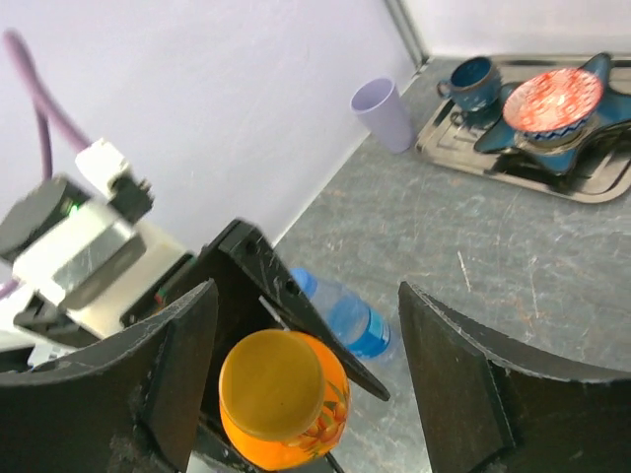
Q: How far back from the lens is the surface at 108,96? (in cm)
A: Approx. 61.4 cm.
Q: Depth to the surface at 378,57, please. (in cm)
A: Approx. 86.0 cm.
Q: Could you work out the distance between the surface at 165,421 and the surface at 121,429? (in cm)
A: Approx. 2.3 cm.
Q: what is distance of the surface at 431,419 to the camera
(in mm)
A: Approx. 110 mm.
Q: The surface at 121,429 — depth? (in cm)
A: Approx. 7.3 cm.
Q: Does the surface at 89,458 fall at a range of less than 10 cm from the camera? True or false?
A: True.
